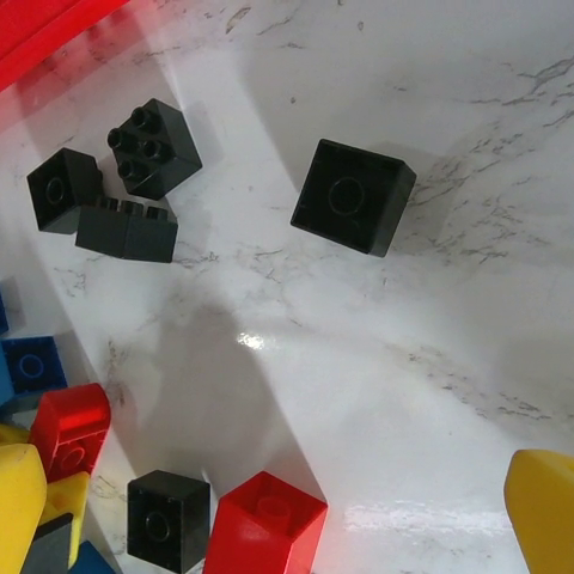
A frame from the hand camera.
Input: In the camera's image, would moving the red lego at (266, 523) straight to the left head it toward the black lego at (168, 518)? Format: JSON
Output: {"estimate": "yes"}
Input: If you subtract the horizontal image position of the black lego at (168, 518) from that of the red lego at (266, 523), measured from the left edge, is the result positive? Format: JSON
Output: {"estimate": "yes"}
